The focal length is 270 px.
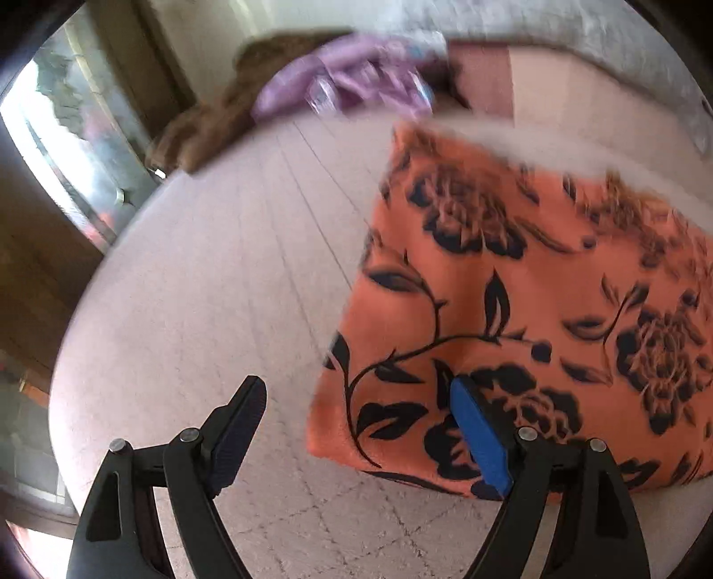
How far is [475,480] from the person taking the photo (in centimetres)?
8.3

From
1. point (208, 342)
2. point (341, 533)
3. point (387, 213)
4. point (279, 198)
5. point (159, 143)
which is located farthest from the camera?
point (159, 143)

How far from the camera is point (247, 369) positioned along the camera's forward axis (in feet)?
0.497

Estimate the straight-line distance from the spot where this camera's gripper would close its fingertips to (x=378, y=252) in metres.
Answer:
0.061

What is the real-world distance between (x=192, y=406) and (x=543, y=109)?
542mm

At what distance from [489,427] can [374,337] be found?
5.9 cm

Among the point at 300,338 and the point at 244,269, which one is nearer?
the point at 300,338

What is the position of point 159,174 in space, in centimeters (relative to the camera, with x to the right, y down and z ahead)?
(-41.0, -27.3, 40.9)

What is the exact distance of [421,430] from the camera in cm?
9.7

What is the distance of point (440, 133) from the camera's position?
0.174 metres

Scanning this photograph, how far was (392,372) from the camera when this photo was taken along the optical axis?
10.7 centimetres

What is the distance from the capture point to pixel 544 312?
0.108m

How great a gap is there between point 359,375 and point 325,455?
0.124ft

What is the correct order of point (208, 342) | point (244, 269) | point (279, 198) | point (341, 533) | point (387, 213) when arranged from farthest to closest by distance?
point (279, 198) > point (244, 269) > point (208, 342) > point (387, 213) > point (341, 533)

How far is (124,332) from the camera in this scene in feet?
0.639

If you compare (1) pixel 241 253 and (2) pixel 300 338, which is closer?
(2) pixel 300 338

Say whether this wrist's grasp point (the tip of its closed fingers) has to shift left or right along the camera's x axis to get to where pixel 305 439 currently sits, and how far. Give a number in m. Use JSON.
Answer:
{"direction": "left", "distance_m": 0.026}

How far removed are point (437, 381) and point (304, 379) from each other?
2.86 inches

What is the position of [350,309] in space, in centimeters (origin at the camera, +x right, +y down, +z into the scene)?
(-0.3, 0.2, 12.1)

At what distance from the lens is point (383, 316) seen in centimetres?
11.5

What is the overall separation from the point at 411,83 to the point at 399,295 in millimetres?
326

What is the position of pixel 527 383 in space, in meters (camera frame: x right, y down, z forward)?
(0.073, 0.033, 0.096)

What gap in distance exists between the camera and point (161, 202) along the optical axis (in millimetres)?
330

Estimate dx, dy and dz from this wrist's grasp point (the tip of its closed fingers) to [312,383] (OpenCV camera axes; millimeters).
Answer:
(-23, 7, 10)

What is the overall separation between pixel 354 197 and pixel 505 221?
12.7 cm

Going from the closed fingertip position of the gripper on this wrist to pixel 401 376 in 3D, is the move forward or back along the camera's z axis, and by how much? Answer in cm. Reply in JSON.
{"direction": "back", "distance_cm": 2.5}

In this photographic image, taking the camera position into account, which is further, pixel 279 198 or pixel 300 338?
pixel 279 198
